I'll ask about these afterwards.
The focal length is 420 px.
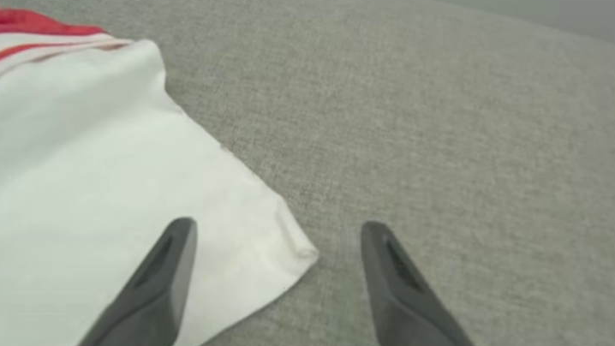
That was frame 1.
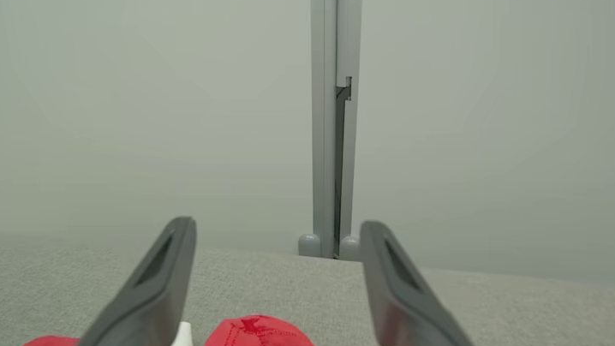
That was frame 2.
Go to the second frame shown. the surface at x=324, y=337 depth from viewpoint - 289 mm
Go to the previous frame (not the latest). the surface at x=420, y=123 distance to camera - 164 mm
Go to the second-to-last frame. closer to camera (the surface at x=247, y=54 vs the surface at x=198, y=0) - the surface at x=247, y=54
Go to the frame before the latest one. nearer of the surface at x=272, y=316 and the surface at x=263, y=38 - the surface at x=272, y=316
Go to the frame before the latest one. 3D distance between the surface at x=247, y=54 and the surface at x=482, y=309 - 130 mm
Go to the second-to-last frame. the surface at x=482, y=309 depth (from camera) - 116 mm
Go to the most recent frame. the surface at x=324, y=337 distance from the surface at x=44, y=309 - 226 mm
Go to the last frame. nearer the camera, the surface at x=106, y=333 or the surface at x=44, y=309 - the surface at x=106, y=333
